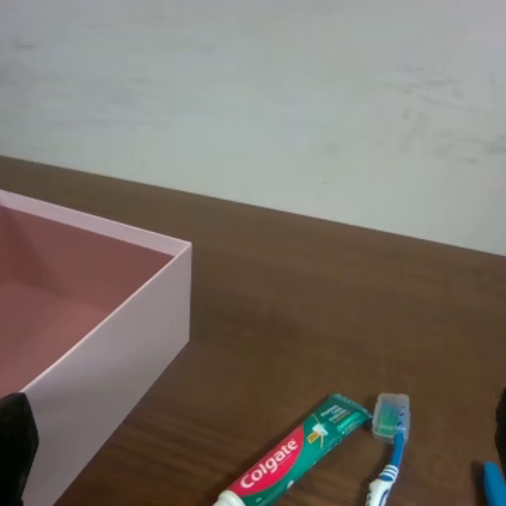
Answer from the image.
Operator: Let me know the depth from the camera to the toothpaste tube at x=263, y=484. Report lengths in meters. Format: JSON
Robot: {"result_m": 0.26}
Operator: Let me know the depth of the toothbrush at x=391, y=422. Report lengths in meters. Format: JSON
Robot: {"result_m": 0.31}
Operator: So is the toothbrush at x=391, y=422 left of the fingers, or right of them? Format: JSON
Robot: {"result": "right"}
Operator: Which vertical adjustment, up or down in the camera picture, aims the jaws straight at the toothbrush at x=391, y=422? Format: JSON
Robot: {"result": "down"}
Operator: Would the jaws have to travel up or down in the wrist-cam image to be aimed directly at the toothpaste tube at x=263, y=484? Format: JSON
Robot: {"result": "down"}
